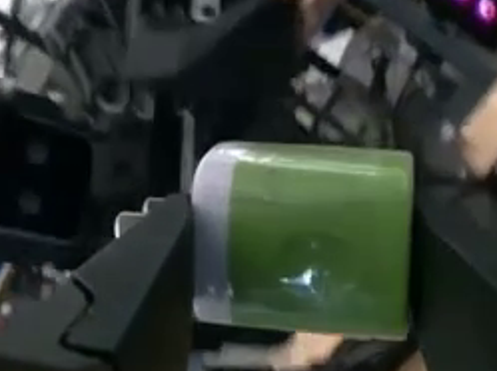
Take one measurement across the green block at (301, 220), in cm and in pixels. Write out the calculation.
Actual size ≈ 2.9 cm
Edges: (298, 331), (304, 143)
Size in the image = √((304 - 298)² + (331 - 143)²) = 188 px
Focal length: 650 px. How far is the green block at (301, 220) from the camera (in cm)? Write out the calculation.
Depth = focal length × actual size / size in the image = 650 × 2.9 / 188 = 10.0 cm
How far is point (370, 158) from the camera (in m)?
0.102
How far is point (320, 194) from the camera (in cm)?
9.8
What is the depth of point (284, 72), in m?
0.208
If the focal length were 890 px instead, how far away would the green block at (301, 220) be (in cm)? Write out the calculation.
Depth = focal length × actual size / size in the image = 890 × 2.9 / 188 = 13.7 cm
